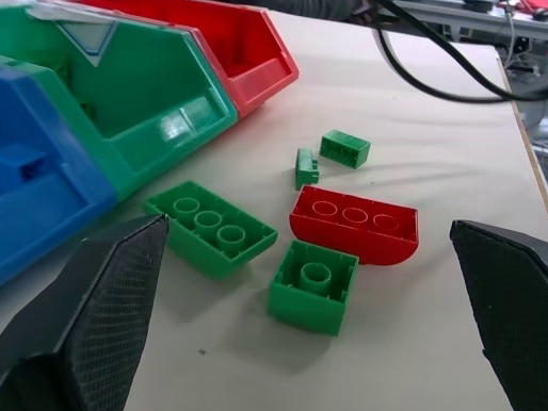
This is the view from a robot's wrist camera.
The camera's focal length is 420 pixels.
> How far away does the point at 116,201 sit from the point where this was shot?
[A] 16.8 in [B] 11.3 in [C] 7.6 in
C
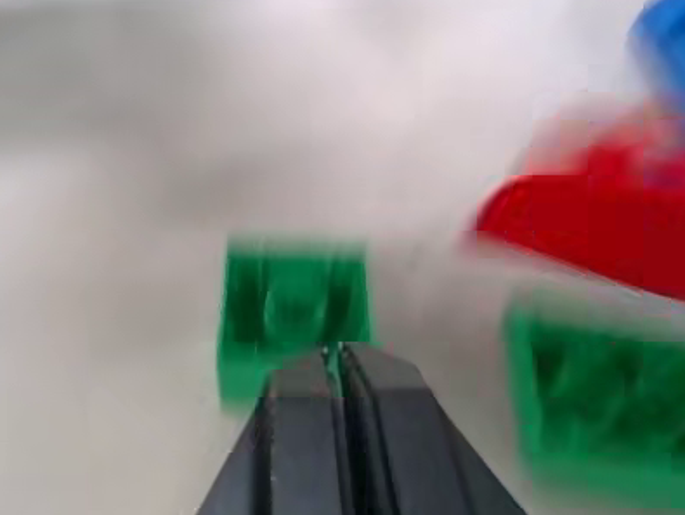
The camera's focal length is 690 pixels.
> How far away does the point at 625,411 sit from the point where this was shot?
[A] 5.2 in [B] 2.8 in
A
